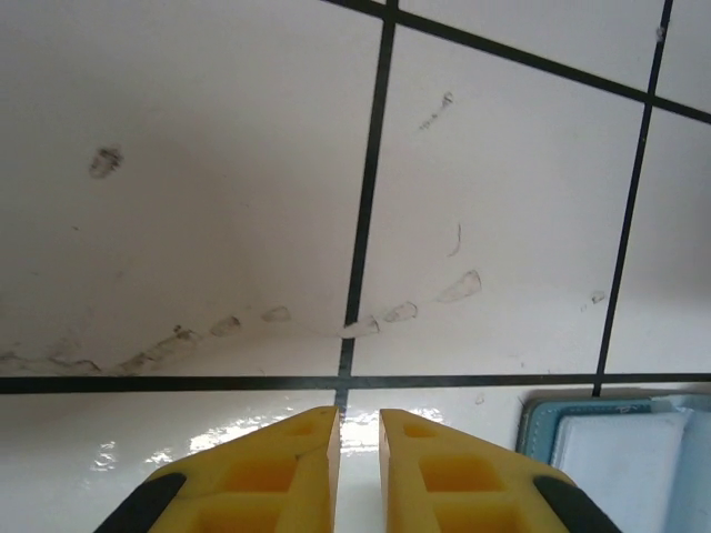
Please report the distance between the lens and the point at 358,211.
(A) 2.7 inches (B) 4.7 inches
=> (B) 4.7 inches
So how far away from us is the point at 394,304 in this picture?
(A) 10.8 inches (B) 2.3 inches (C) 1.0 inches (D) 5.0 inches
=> (D) 5.0 inches
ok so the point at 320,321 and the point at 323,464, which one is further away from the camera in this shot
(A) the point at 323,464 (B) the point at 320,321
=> (B) the point at 320,321
